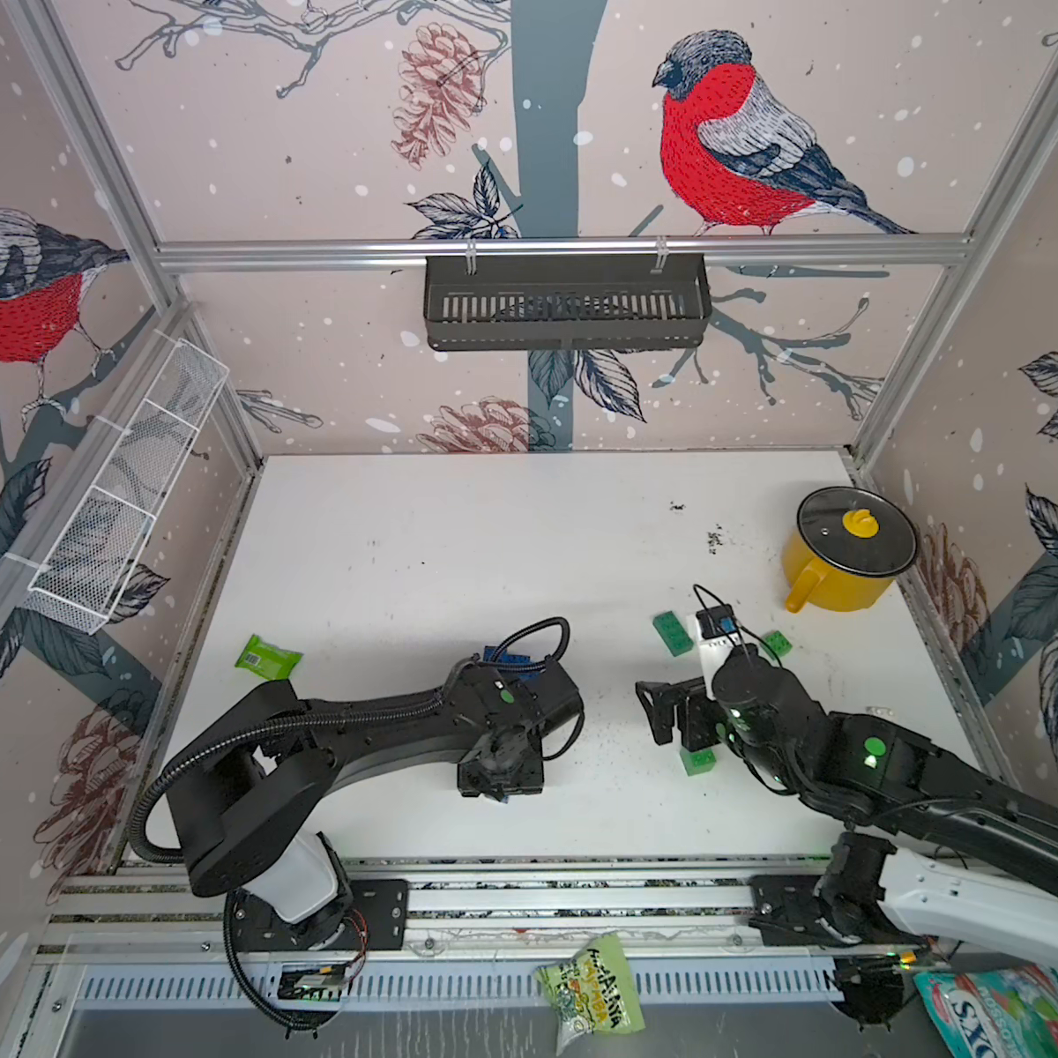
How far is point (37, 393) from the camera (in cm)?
76.3
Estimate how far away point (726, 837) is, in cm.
80.5
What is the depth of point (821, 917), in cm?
73.1
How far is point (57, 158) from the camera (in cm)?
78.6
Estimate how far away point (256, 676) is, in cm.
95.1
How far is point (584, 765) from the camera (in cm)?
86.3
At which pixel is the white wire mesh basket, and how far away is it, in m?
(91, 562), 0.812 m
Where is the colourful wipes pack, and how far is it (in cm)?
(1037, 1004), 66.7 cm
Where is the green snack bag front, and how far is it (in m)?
(588, 994), 0.689 m
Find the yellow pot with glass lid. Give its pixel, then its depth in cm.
(847, 546), 95.8 cm
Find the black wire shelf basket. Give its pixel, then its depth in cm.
(474, 302), 95.4 cm
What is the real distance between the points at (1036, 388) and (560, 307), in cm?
66.5
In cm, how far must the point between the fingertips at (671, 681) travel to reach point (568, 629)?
13.9
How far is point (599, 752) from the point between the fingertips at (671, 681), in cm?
18.1
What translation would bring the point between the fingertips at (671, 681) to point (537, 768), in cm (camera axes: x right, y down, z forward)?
-16.0, 10.0, -1.0
